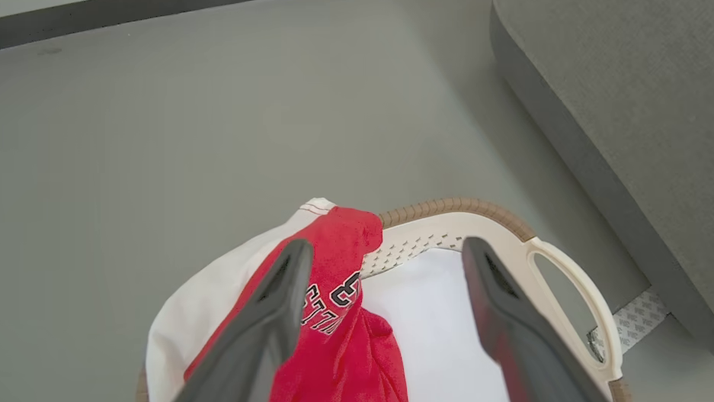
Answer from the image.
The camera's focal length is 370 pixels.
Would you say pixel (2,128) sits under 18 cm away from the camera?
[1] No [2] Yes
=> [1] No
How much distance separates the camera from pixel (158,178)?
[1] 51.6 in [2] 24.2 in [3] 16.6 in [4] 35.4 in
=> [3] 16.6 in
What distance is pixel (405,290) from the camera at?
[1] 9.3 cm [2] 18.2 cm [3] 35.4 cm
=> [3] 35.4 cm
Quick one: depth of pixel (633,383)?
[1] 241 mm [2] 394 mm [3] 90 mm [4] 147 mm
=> [2] 394 mm
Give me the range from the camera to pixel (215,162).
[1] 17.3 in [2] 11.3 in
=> [1] 17.3 in
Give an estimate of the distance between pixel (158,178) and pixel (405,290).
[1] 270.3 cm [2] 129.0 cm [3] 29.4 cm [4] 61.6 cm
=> [3] 29.4 cm
